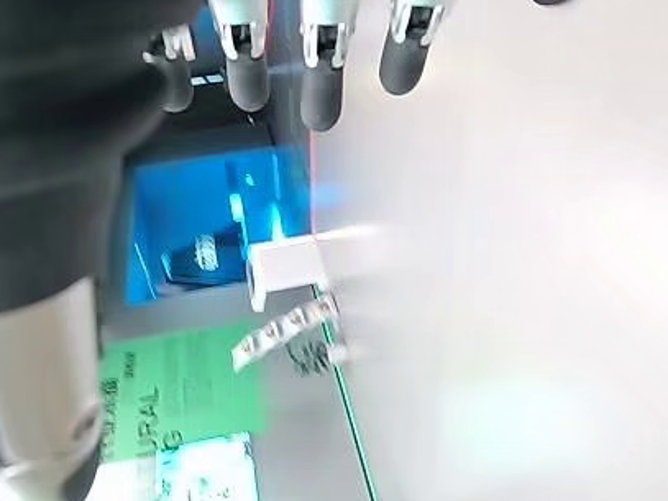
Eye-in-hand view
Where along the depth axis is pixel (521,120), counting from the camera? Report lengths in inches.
The depth is 42.2 inches.
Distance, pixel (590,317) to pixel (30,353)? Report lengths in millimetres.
It's about 1088 millimetres.
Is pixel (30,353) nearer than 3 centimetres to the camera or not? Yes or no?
No.
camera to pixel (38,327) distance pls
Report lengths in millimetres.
58 millimetres.
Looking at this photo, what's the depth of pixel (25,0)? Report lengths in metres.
I'd estimate 0.043 metres.
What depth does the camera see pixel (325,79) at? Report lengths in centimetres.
Looks like 17.5 centimetres.
